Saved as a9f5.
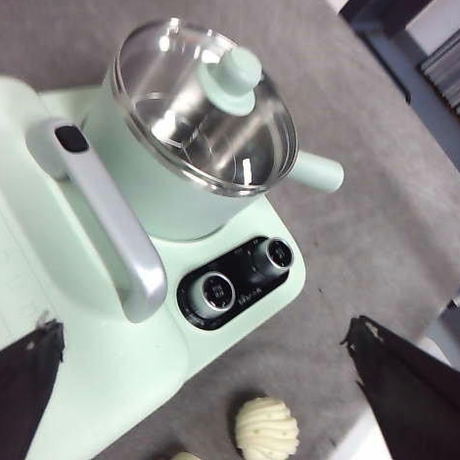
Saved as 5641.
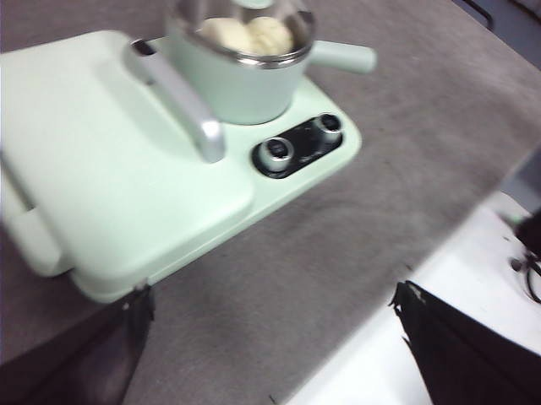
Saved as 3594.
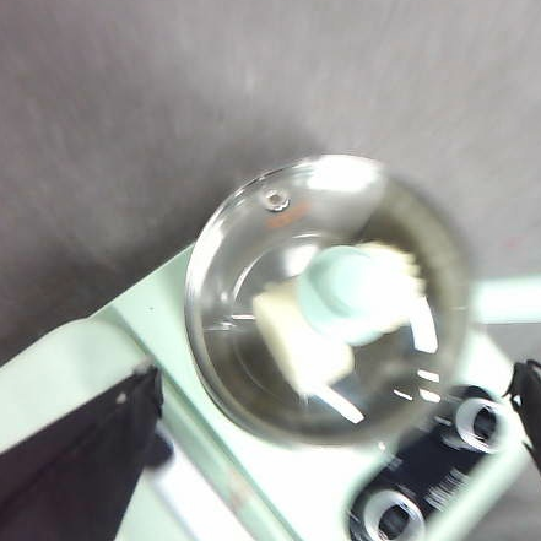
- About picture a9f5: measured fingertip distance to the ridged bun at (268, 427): 11.1 inches
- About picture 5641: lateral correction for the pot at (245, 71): Left
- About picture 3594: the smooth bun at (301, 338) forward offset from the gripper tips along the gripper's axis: 5.9 inches
